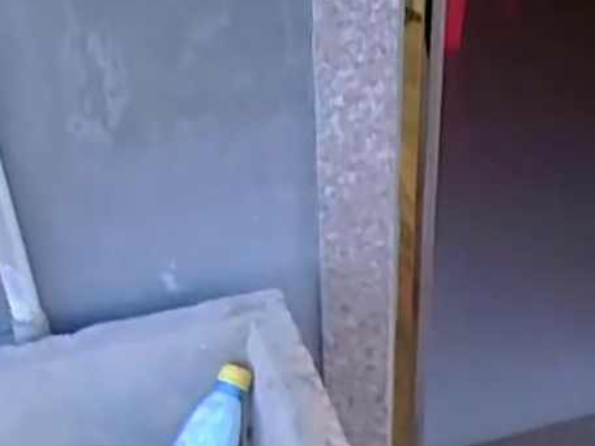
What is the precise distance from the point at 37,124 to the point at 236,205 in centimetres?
19.2

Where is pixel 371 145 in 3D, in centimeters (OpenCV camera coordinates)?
(7.1, -7.5, 93.2)

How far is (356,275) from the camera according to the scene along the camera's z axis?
1.001m

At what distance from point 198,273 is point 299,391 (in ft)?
0.634

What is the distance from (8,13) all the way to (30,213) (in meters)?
0.172

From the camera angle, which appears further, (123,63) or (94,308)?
(94,308)

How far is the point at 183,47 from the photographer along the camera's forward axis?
824 millimetres

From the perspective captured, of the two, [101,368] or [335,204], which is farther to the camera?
[335,204]

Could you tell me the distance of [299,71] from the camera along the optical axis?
86.4cm

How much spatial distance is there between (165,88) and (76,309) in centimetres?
22.7

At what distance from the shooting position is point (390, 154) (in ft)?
3.060

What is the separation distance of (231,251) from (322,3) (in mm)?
248

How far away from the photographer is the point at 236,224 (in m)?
0.916

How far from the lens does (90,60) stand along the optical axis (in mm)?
810

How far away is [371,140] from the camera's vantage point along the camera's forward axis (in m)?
0.930

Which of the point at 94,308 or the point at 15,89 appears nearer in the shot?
the point at 15,89

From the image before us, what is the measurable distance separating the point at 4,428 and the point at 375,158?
416mm

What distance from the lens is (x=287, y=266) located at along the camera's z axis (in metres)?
0.956

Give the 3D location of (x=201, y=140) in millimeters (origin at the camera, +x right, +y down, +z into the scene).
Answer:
(-83, -72, 861)

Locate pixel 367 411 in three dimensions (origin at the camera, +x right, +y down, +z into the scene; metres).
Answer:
(0.081, 0.220, 1.109)

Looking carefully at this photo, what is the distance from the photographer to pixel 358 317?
40.61 inches
